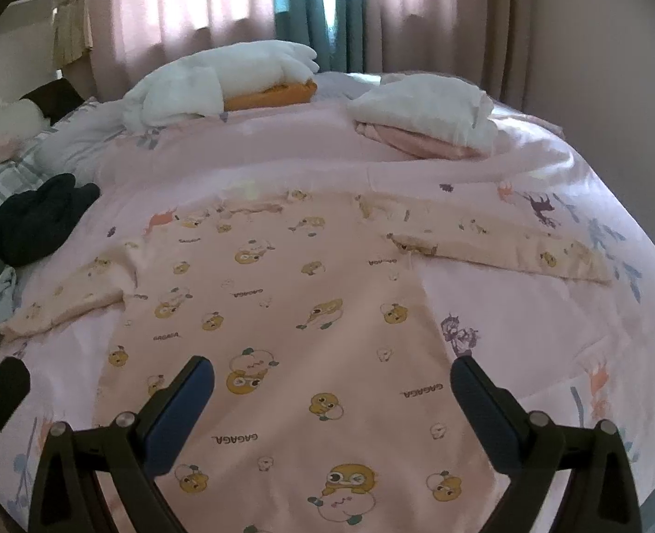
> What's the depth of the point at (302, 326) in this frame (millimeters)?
251 mm or so.
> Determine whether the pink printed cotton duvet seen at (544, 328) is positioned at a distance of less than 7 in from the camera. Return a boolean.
false
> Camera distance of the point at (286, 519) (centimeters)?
The camera is 13 cm from the point at (286, 519).
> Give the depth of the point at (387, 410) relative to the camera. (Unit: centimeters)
19 cm.
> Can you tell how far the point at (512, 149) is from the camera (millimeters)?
Looks like 476 mm.
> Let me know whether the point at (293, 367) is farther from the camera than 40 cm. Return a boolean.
false
